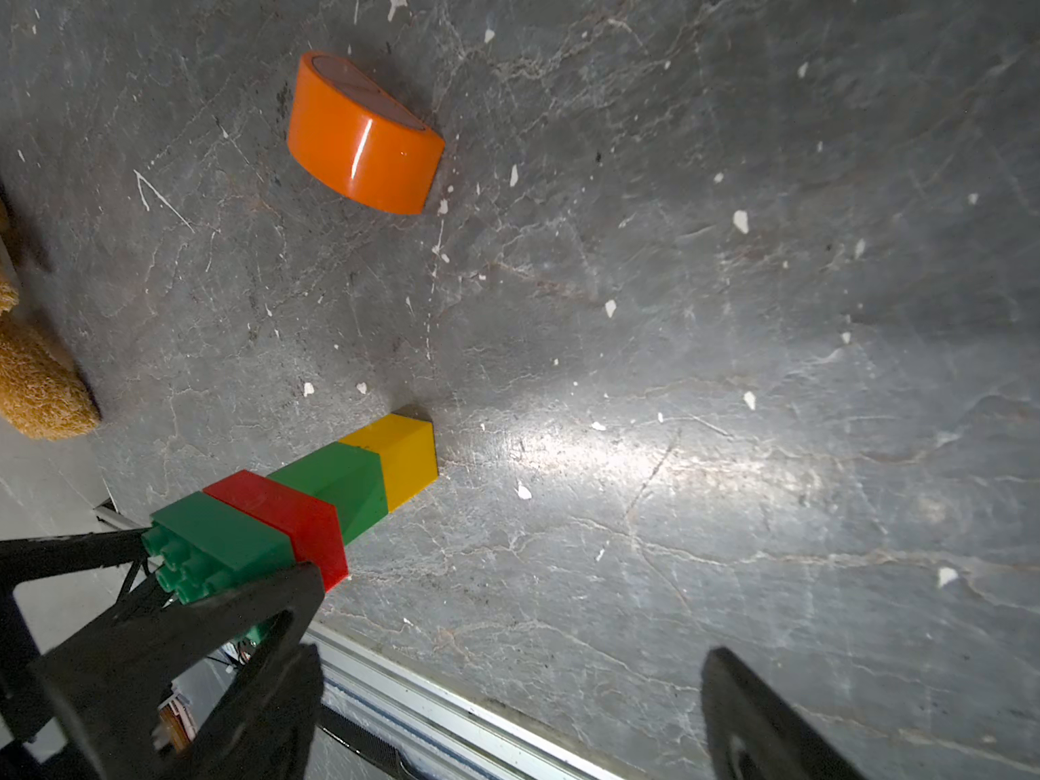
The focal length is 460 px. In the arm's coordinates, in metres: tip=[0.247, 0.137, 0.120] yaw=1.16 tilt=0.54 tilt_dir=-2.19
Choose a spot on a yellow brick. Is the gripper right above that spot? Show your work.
Yellow brick: at (397, 436)
Spot straight below the gripper: (659, 452)
Gap right in the image ≈ -0.126 m
Gap up in the image ≈ -0.014 m (measured in the arm's xy plane; from this camera angle, the point appears above the landing spot)
Image right, in the arm's axes = (cos(yaw), sin(yaw)) = (cos(1.16), sin(1.16)) = (0.399, 0.917)
Image up, in the arm's axes = (-sin(yaw), cos(yaw)) = (-0.917, 0.399)
Move = gap right * image right + gap up * image up = -0.126 * (0.399, 0.917) + (-0.014) * (-0.917, 0.399) = (-0.037, -0.121) m
Target = tip + move = (0.247, 0.137) + (-0.037, -0.121) = (0.210, 0.016) m
Distance to move = sqrt((-0.037)^2 + (-0.121)^2) = 0.127 m
Lined up (within 0.02 m)? 0.127 >= 0.02, so no
